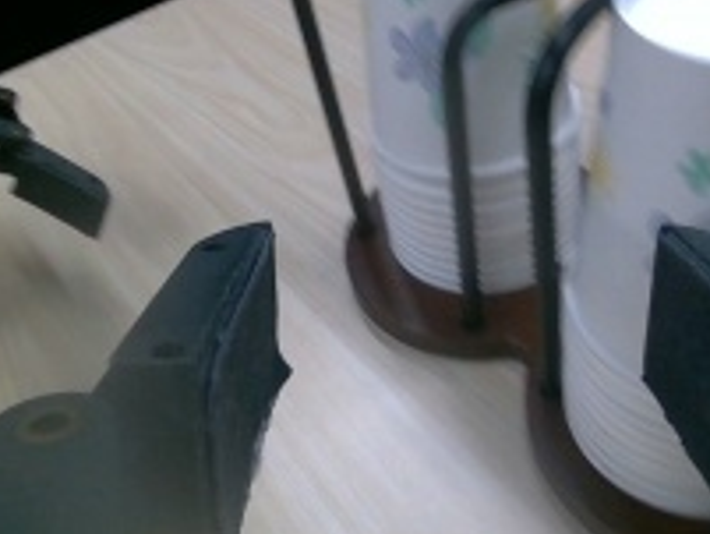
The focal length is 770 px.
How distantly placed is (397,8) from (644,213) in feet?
0.30

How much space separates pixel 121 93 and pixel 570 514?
0.34m

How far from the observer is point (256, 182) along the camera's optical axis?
14.20 inches

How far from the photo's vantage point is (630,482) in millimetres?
203

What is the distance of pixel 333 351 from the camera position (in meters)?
0.28

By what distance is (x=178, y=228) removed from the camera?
348 mm

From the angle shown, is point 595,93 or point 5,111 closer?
point 5,111

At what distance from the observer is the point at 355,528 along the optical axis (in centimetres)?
23.0

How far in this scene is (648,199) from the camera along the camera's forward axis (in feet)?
0.48

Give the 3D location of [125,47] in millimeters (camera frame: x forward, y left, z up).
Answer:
(487, 144, 139)

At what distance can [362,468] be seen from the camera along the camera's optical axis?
0.24 metres

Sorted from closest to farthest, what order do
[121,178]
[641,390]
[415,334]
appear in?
[641,390], [415,334], [121,178]

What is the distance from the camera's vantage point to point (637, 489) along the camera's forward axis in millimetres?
202

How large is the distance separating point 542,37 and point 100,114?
295 mm

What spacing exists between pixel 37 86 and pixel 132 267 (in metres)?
0.20

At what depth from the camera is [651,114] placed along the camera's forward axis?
0.14 meters

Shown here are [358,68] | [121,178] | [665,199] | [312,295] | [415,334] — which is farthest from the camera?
[358,68]

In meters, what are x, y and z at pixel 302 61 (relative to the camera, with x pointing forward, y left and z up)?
(0.433, 0.030, 0.117)

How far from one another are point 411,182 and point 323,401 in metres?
0.08

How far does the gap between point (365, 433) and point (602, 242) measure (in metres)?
0.12

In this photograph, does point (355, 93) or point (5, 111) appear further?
point (355, 93)

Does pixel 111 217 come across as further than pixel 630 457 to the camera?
Yes

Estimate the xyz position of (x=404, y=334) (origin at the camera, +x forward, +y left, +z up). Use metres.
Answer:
(0.268, -0.018, -0.023)
